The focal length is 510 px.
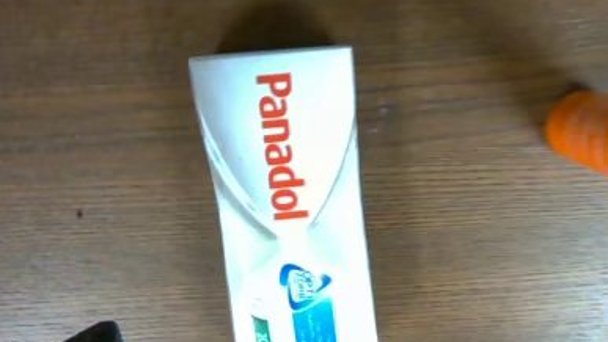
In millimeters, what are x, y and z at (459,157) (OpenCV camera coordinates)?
(60, -5, 191)

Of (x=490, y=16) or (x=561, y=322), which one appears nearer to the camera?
(x=490, y=16)

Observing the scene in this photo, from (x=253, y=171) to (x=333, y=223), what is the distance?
0.031m

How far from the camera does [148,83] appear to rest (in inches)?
7.58

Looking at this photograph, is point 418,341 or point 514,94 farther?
point 418,341

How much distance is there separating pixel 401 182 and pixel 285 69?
0.217 ft

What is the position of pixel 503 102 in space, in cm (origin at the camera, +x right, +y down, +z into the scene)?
(7.6, -2.6, 18.5)

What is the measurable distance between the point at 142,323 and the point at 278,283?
0.241 ft

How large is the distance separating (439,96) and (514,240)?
6.7 centimetres

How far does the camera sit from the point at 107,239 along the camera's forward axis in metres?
0.207

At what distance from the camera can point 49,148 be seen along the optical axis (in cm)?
20.0

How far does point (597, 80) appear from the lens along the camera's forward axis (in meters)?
0.181

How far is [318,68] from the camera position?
0.159 m

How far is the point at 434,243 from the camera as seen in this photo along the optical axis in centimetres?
19.9

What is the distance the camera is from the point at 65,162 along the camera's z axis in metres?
0.201

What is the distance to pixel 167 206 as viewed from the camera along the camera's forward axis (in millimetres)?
202

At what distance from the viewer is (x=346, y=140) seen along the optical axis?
0.162m

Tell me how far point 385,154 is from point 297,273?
5.6 cm

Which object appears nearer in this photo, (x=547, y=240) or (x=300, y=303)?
(x=300, y=303)

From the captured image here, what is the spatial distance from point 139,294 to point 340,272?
0.287ft

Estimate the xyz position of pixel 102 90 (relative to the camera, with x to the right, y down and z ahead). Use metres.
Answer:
(-0.071, -0.029, 0.194)
